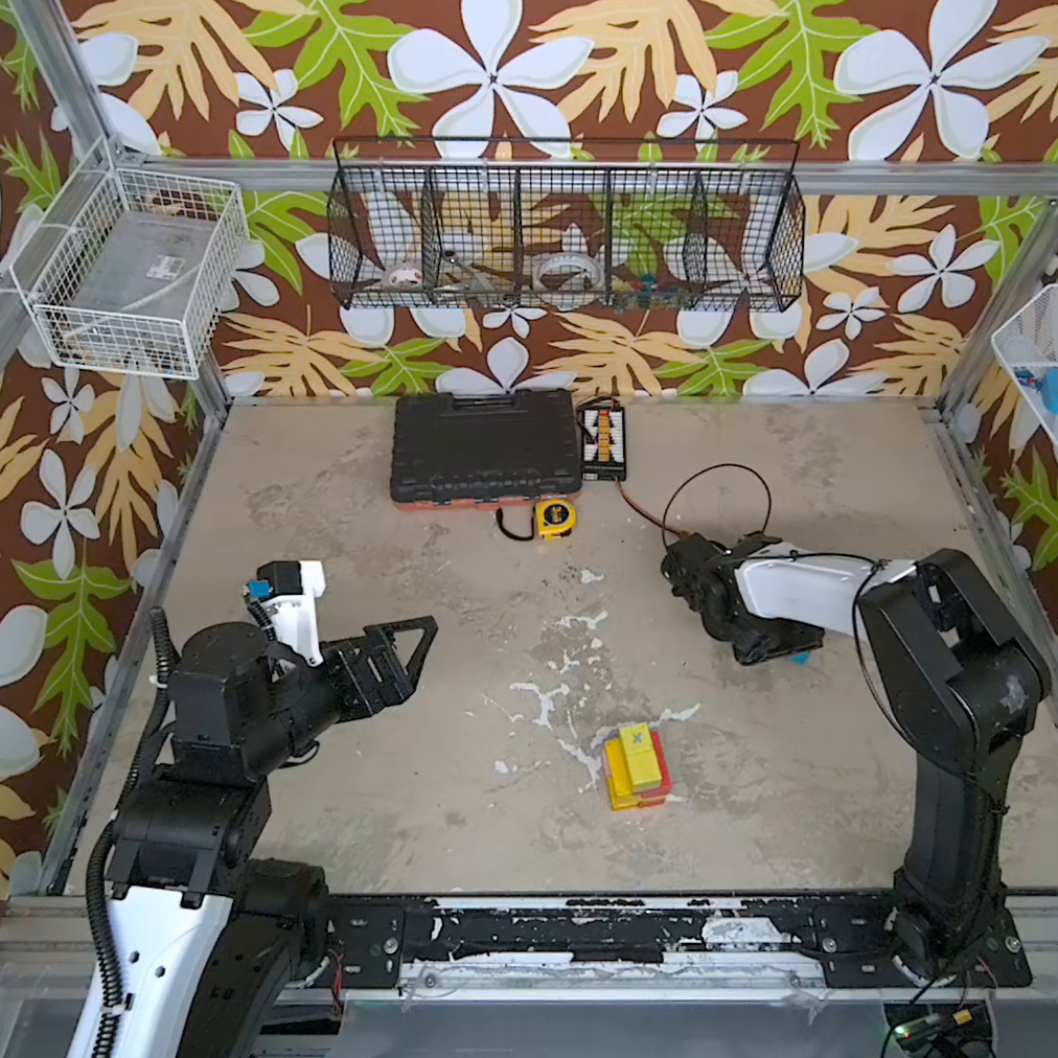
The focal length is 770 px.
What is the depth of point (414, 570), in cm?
103.6
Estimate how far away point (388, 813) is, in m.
0.839
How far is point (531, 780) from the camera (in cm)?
86.3
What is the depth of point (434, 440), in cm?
111.8
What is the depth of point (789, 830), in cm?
83.0
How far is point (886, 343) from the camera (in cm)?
118.6
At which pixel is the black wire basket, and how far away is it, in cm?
(677, 224), 98.2 cm
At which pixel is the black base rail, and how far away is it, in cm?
(441, 941), 76.1 cm
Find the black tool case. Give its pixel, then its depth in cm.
(487, 446), 113.3 cm
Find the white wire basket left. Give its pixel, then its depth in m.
(141, 265), 0.879 m
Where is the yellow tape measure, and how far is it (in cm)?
(556, 516), 105.7 cm
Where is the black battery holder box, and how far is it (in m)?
(603, 429), 1.168 m
